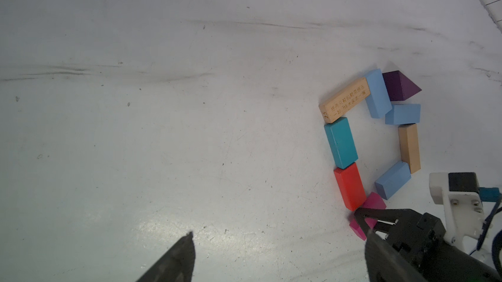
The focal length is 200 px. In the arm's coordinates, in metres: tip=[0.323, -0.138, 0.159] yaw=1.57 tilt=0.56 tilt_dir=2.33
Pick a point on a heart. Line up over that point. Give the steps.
Heart: at (341, 142)
Spot straight below the gripper: (218, 165)
Gap right in the picture ~ 0.156 m
Gap up in the picture ~ 0.016 m
Picture right, in the arm's axes = (cos(yaw), sin(yaw)) = (cos(1.57), sin(1.57)) = (0.001, 1.000)
Picture up, in the arm's axes = (-sin(yaw), cos(yaw)) = (-1.000, 0.001)
Move = gap right * picture right + gap up * picture up = 0.156 * (0.001, 1.000) + 0.016 * (-1.000, 0.001) = (-0.016, 0.156) m
Goal = tip + move = (0.323, -0.138) + (-0.016, 0.156) = (0.307, 0.018) m
Distance to move = sqrt((-0.016)**2 + 0.156**2) = 0.157 m
Lined up already (within 0.02 m)? 0.157 >= 0.02, so no
